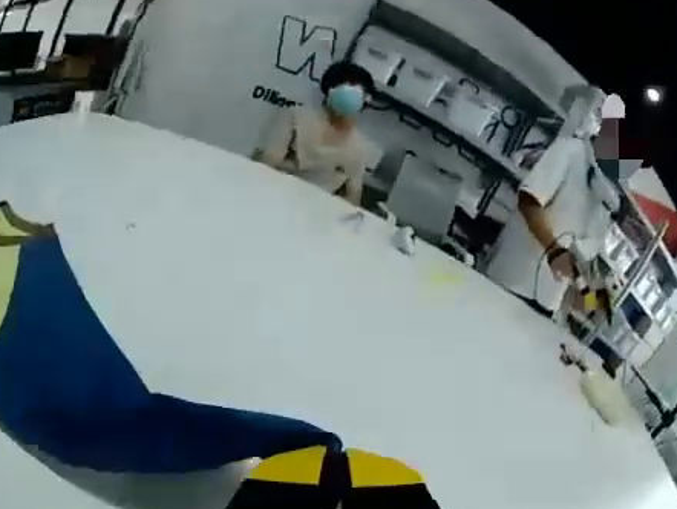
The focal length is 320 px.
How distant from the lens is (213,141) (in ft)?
7.832

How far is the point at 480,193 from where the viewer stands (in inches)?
90.76

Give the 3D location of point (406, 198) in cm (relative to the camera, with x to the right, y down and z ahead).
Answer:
(41.1, -34.4, 191.8)

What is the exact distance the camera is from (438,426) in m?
0.302

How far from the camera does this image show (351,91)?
115.4 cm

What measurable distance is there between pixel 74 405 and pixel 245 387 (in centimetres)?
14.2

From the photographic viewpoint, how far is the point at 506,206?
8.084 ft

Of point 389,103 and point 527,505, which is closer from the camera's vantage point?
point 527,505

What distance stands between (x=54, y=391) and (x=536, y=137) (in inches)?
121.68

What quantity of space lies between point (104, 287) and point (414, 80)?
202.8cm

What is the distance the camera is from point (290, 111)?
1.219 meters

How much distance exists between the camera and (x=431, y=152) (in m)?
2.404

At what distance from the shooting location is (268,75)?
2.255m

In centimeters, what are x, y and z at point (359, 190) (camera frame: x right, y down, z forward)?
(9.5, -29.2, 146.2)

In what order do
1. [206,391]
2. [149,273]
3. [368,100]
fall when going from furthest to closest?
[368,100] > [149,273] > [206,391]

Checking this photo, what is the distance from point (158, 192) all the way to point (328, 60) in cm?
227.5

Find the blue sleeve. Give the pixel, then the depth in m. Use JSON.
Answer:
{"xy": [78, 385], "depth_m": 0.157}

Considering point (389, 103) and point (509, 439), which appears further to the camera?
point (389, 103)
